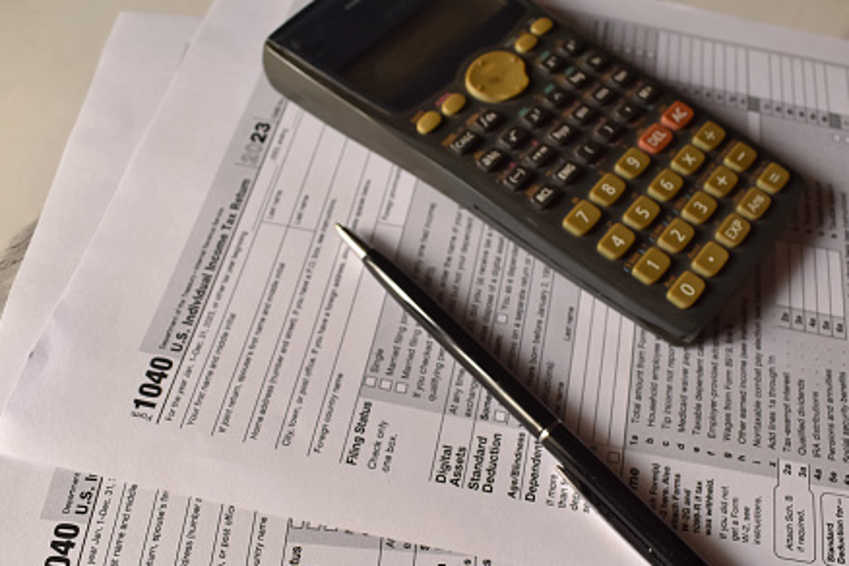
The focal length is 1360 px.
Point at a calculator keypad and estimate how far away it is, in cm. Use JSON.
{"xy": [611, 161], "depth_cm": 35.6}
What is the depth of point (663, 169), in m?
0.355
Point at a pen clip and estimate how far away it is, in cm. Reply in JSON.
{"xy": [619, 526], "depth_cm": 31.3}
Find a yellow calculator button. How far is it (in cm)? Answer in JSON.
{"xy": [497, 76], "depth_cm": 36.9}
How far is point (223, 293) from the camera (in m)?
0.351
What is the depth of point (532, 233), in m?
0.346
